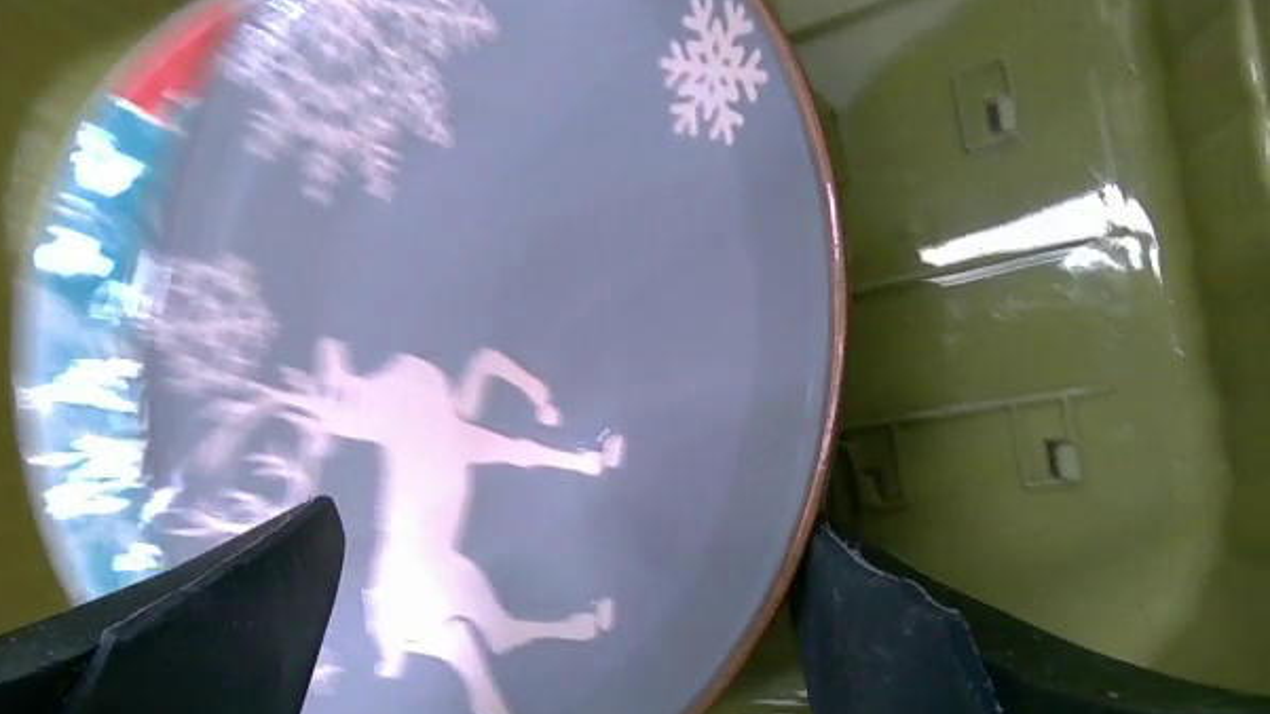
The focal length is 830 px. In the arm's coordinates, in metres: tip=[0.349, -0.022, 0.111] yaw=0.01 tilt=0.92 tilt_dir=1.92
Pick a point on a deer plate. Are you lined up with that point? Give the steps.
Deer plate: pixel (533, 334)
Going straight down, the gripper lands at: (576, 517)
Offset right in the image ≈ -0.013 m
Offset up in the image ≈ 0.035 m
Image right, in the arm's axes = (cos(yaw), sin(yaw)) = (cos(0.01), sin(0.01)) = (1.000, 0.010)
Image up, in the arm's axes = (-sin(yaw), cos(yaw)) = (-0.010, 1.000)
Move = offset right · image right + offset up · image up = -0.013 · (1.000, 0.010) + 0.035 · (-0.010, 1.000) = (-0.013, 0.035) m
New position = tip + move = (0.349, -0.022) + (-0.013, 0.035) = (0.336, 0.013) m
Distance to move = √((-0.013)² + 0.035²) = 0.037 m
Lined up (within 0.02 m)? 0.037 ≥ 0.02, so no
